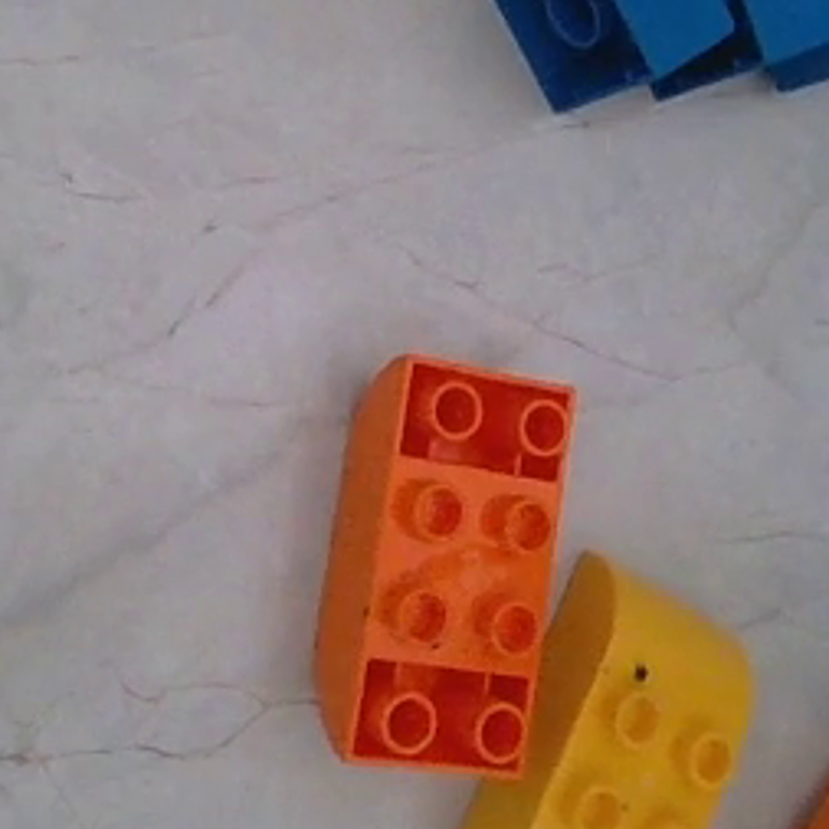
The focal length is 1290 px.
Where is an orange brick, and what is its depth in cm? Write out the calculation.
Position in the image: (453, 561)
Edge pixels: (328, 551), (551, 583)
Span in the image = sqrt((551 - 328)^2 + (583 - 551)^2) = 225 px
Physical span ≈ 3.7 cm
Depth = focal length * physical span / span in the image = 1290 * 3.7 / 225 = 21.2 cm
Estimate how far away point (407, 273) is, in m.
0.227
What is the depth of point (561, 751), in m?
0.207
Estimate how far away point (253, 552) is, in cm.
21.3
